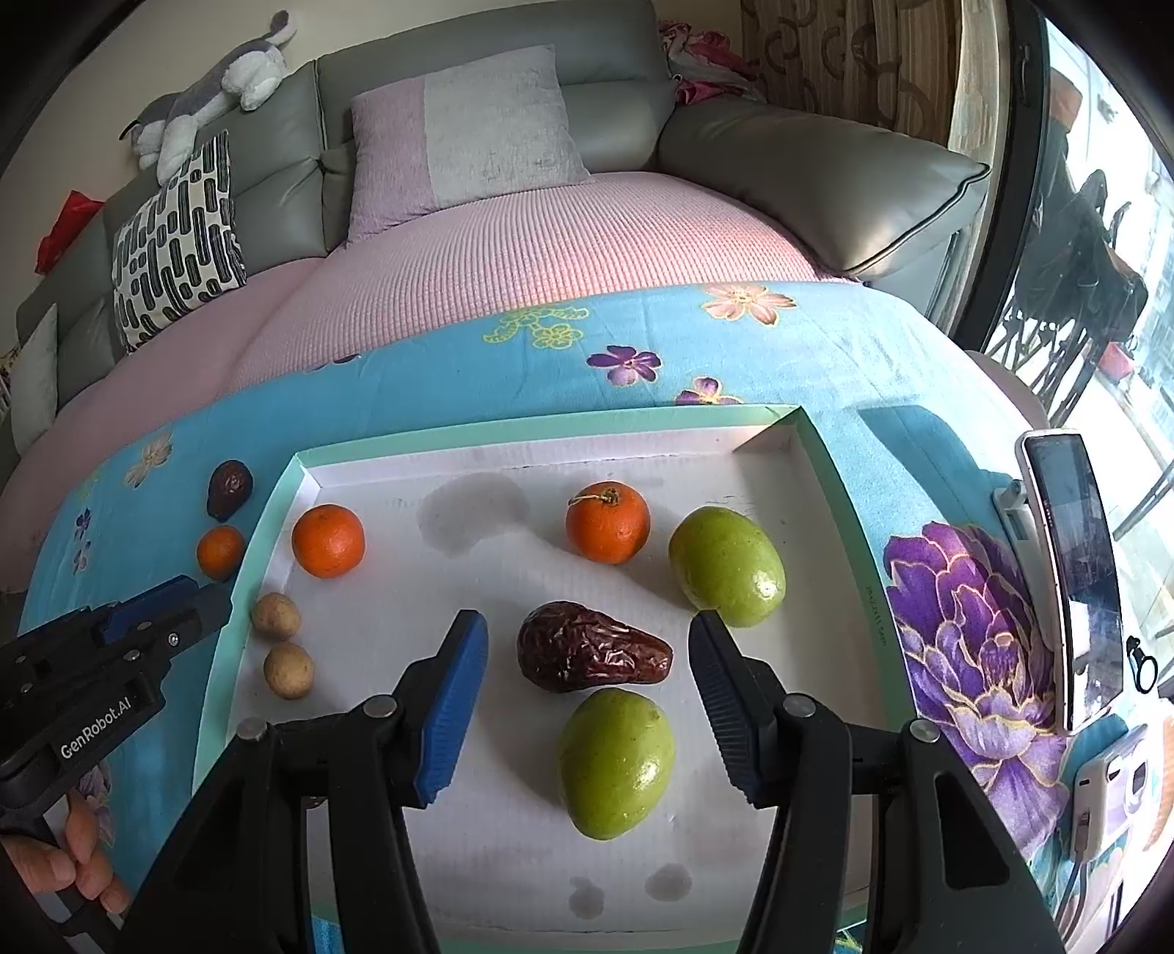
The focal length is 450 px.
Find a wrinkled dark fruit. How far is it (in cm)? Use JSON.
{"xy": [590, 648], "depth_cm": 14.9}
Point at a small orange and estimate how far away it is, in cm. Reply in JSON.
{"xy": [608, 521], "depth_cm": 18.1}
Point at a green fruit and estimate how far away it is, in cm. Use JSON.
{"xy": [616, 762], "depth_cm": 11.9}
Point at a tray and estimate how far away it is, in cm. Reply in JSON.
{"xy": [807, 539], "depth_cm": 19.5}
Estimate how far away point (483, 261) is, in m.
0.412
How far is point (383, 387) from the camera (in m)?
0.302
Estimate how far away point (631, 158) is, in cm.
68.4
